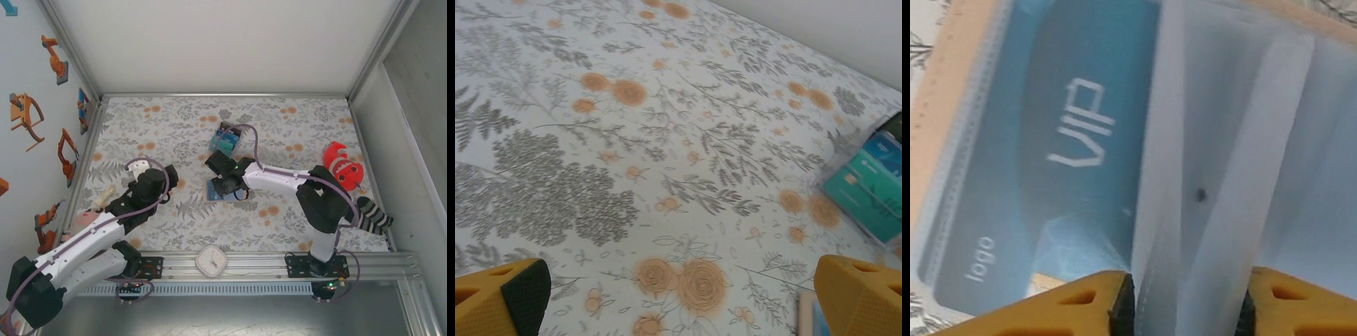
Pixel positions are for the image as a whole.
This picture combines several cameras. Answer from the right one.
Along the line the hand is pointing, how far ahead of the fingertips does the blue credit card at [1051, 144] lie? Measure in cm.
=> around 4.0 cm
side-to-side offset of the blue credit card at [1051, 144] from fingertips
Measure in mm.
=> 31 mm to the left
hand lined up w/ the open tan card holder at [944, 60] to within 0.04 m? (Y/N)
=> N
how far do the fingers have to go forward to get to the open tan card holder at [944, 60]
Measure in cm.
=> around 5.6 cm
